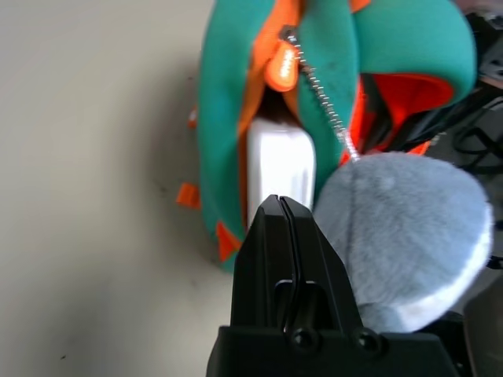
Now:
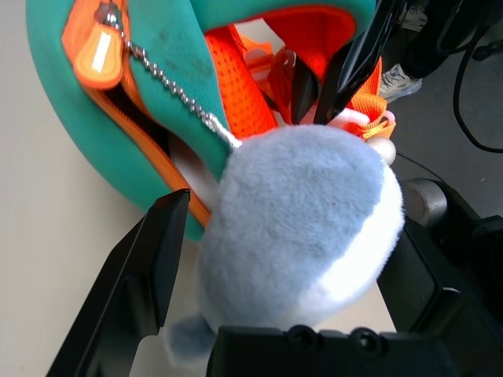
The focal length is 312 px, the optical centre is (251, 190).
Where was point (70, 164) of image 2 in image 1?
[108, 115]
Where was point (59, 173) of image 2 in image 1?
[94, 119]
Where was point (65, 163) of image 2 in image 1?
[104, 113]
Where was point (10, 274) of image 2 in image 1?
[11, 193]
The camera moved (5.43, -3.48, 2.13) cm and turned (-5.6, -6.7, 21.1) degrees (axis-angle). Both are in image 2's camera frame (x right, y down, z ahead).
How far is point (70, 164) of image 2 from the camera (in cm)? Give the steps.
Same point in image 1: (108, 115)
Lens distortion: small
Corrected for the turn = (108, 115) rotated by (5.6, 6.7, -21.1) degrees = (125, 136)
Parallax in x = 125 - 70 = 55 px
Pixels from centre = 125 - 251 = -126 px
Depth = (focal length * move right - pixels from centre * move ahead) / parallax = (312 * 5.43 - (-126) * 2.13) / 55 = (1694.16 - (-268.38)) / 55 = 1962.54 / 55 = 35.7 cm
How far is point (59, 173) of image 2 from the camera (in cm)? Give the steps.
Same point in image 1: (94, 119)
Lens distortion: small
Corrected for the turn = (94, 119) rotated by (5.6, 6.7, -21.1) degrees = (115, 145)
Parallax in x = 115 - 59 = 56 px
Pixels from centre = 115 - 251 = -136 px
Depth = (focal length * move right - pixels from centre * move ahead) / parallax = (312 * 5.43 - (-136) * 2.13) / 56 = (1694.16 - (-289.68)) / 56 = 1983.84 / 56 = 35.4 cm
